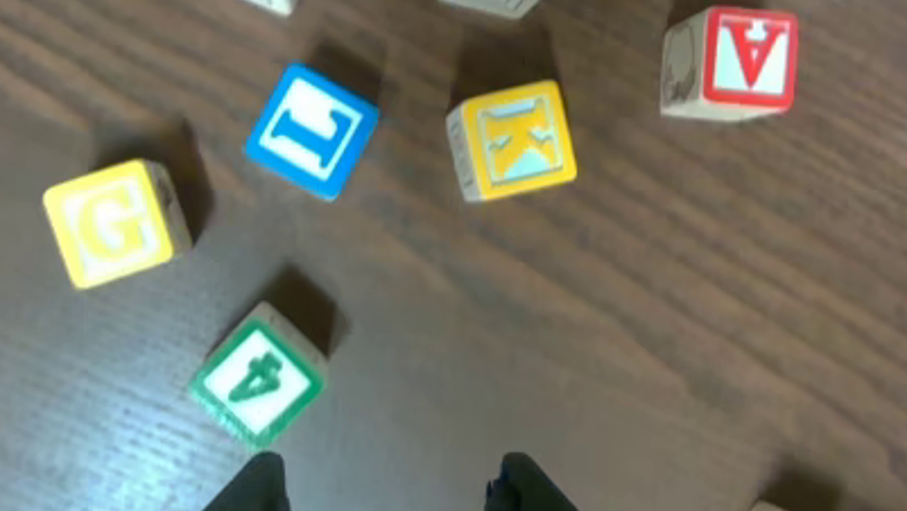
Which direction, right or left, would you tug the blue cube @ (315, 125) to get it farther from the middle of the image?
Left
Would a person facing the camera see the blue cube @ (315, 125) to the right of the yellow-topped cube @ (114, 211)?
No
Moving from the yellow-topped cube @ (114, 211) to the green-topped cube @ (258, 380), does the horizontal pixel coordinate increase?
Yes
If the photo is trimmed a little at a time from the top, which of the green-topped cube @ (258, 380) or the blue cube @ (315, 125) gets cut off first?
The blue cube
